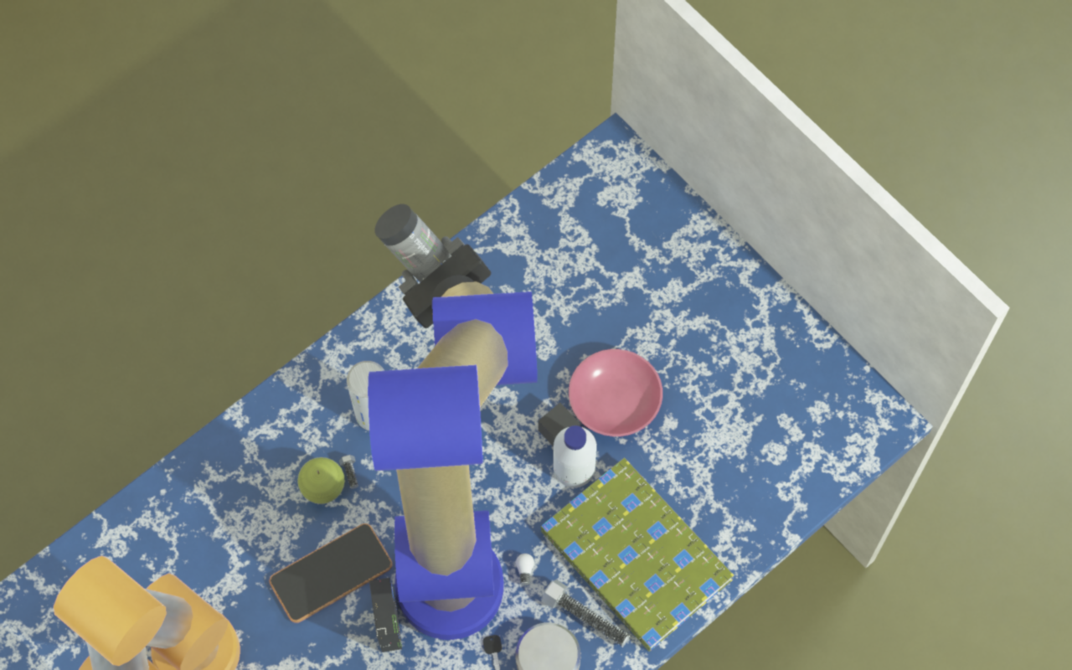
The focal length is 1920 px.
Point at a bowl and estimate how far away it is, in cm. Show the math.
Position in the image: (615, 392)
Edge pixels: (569, 392), (662, 392)
Size in the image = 662 − 569 = 93 px
True size ≈ 12.9 cm
Distance from the camera = focal length × true size ÷ size in the image = 1920 × 12.9 ÷ 93 = 266.3 cm
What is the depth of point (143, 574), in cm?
257.8
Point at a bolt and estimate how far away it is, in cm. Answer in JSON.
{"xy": [349, 470], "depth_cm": 262.0}
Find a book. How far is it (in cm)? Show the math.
Position in the image: (636, 554)
Edge pixels: (583, 493), (692, 614)
Size in the image = √((692 − 583)² + (614 − 493)²) = 163 px
True size ≈ 22.0 cm
Distance from the camera = focal length × true size ÷ size in the image = 1920 × 22.0 ÷ 163 = 259.1 cm
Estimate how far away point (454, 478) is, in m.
2.18
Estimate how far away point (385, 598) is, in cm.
247.3
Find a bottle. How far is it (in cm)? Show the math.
Position in the image: (574, 456)
Edge pixels: (554, 456), (595, 456)
Size in the image = 595 − 554 = 41 px
True size ≈ 5.4 cm
Distance from the camera = focal length × true size ÷ size in the image = 1920 × 5.4 ÷ 41 = 252.9 cm
